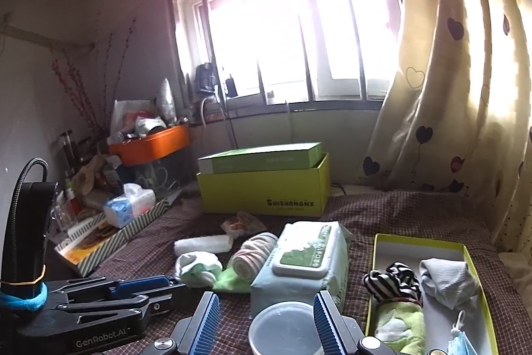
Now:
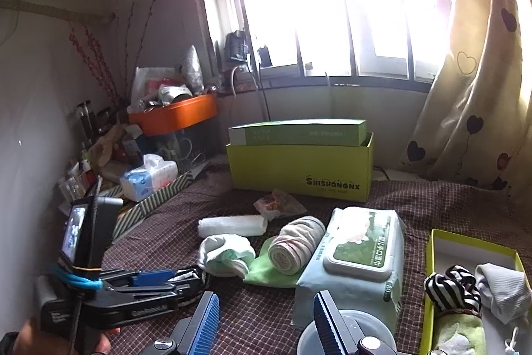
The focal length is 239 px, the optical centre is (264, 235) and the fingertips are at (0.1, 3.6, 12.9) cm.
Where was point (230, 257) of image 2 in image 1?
[200, 269]
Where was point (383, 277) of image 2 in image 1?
[320, 275]
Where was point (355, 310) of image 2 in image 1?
[297, 302]
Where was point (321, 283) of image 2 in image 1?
[270, 283]
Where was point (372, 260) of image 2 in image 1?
[311, 263]
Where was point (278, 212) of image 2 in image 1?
[241, 231]
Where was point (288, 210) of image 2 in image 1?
[250, 229]
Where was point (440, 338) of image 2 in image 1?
[379, 323]
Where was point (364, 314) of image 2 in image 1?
[303, 304]
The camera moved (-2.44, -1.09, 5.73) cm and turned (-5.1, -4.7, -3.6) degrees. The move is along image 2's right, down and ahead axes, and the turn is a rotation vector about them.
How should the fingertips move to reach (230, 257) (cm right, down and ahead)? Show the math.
Match in image 1: (200, 269)
Lens distortion: too large to triangulate
Estimated depth ≈ 27.5 cm
Right of the camera = (x − centre x) × depth / focal length = (230 − 264) × 27.5 / 239 = -3.9 cm
Down from the camera = (y − centre y) × depth / focal length = (257 − 235) × 27.5 / 239 = 2.5 cm
Offset = (right, down, depth) − fingertips = (-3.9, 2.5, 27.5) − (0.1, 3.6, 12.9) = (-4.0, -1.1, 14.6) cm
Would closing now pinch that exact spot? no
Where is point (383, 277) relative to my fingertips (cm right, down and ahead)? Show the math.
Match in image 1: (320, 275)
Lens distortion: too large to triangulate
Estimated depth ≈ 18.1 cm
Right of the camera ≈ 10.0 cm
Down from the camera ≈ 3.5 cm
Offset = (right, down, depth) − fingertips = (10.0, 3.5, 18.1) − (0.1, 3.6, 12.9) = (9.9, -0.1, 5.2) cm
Would closing now pinch that exact spot? no
